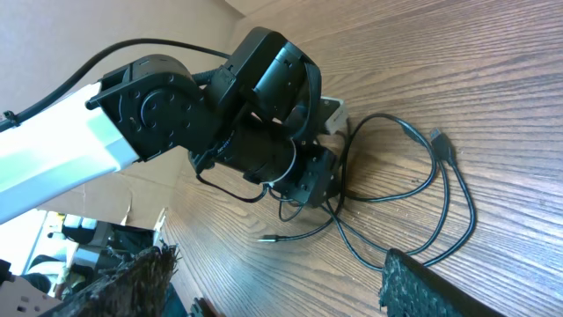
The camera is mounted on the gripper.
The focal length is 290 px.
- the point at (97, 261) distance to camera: 328.3 cm.
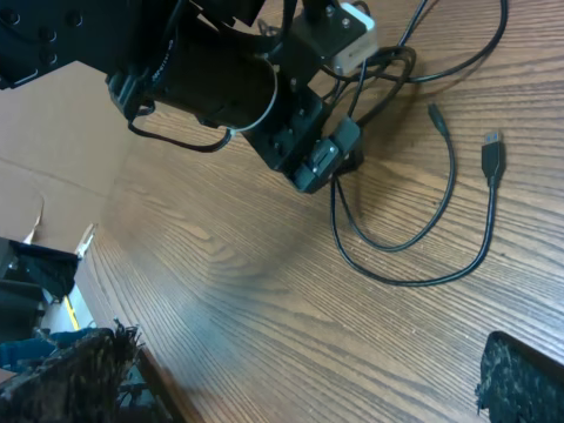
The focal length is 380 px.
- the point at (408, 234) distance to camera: 33.2 cm.
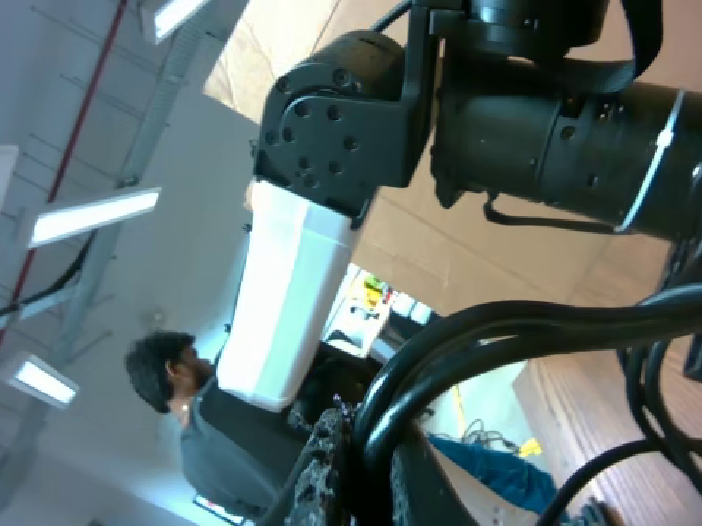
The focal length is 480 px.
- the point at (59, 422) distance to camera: 479.3 cm.
